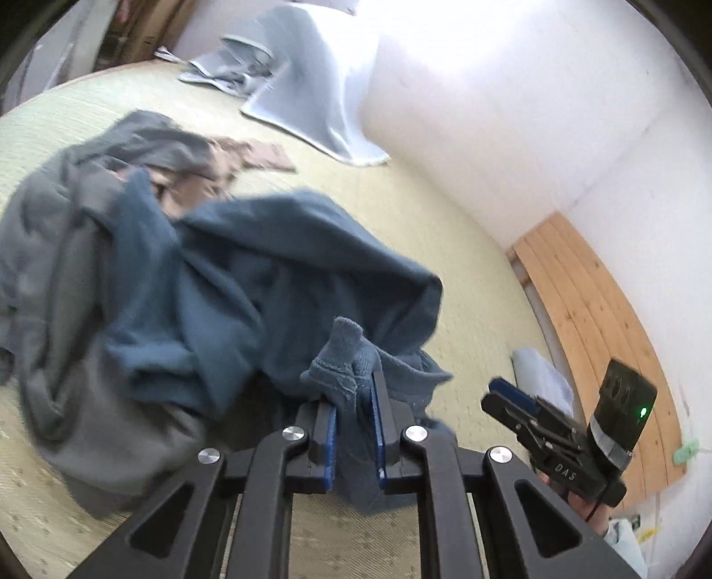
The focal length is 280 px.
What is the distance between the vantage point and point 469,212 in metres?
1.303

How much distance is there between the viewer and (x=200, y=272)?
0.143 m

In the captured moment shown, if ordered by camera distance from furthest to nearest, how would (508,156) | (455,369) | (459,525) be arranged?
1. (508,156)
2. (455,369)
3. (459,525)

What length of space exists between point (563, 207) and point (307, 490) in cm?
171.0

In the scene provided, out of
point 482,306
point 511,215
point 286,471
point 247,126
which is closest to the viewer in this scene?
point 286,471

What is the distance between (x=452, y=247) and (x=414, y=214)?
0.611 ft

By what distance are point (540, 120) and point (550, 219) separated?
564 millimetres

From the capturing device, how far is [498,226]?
1.334 meters

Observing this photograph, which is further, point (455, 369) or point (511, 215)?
point (511, 215)

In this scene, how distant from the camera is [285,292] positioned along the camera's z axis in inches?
6.05

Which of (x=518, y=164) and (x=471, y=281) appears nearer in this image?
(x=471, y=281)

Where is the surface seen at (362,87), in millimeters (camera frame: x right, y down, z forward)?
(32, -851, 933)

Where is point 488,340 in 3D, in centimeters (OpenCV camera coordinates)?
(36.4, 13.3, 68.8)

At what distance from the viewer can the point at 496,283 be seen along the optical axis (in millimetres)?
1071

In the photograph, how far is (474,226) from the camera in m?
1.352

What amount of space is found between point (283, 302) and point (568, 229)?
60.22 inches

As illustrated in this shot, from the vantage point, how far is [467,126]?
1012 millimetres

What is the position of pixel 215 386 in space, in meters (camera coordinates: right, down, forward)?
(-0.074, 0.050, 0.126)

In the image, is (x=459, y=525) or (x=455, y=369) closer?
(x=459, y=525)

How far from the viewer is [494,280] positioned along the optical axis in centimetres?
107.9

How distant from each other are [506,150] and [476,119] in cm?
21.2

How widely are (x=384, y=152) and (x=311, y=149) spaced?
0.500 metres

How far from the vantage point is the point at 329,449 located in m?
0.067
